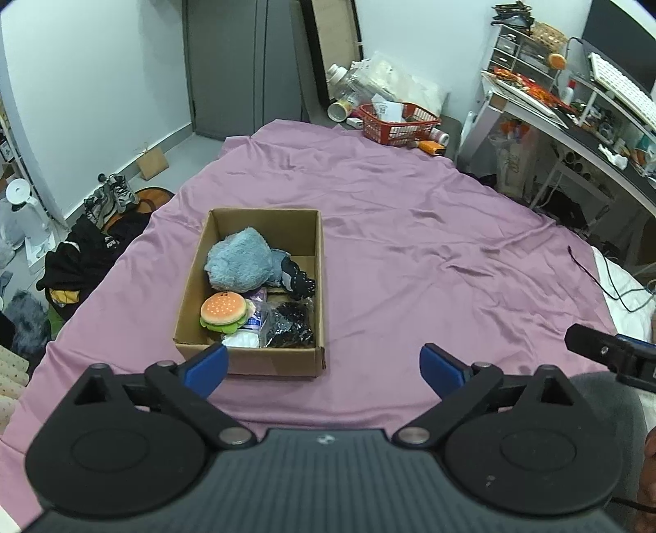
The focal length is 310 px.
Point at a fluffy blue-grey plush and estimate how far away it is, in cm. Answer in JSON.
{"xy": [240, 263], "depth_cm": 35.3}
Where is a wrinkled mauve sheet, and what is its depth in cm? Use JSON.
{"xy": [431, 258], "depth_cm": 46.4}
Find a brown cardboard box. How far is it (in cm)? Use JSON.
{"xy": [294, 232], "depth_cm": 41.4}
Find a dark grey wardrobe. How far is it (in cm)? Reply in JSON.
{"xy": [242, 76], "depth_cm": 116.2}
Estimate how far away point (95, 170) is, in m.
1.021
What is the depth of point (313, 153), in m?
0.597
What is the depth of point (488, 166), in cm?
97.5
